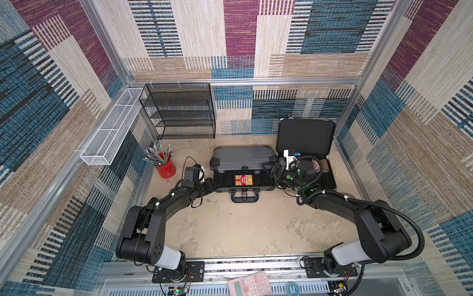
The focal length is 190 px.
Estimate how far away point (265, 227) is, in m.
0.857
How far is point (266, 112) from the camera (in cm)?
114.7
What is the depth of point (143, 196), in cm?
99.7
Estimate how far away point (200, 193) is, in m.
0.798
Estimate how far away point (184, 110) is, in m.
1.121
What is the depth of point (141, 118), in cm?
109.4
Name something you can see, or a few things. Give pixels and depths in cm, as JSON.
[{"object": "red metal pencil bucket", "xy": [168, 170], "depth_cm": 97.9}, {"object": "brown poker chip stack", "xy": [324, 168], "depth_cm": 101.3}, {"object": "black mesh shelf rack", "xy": [177, 111], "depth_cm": 112.1}]
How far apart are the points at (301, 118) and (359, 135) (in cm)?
33.3
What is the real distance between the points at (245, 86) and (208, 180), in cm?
53.9
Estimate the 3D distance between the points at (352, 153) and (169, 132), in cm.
115.0
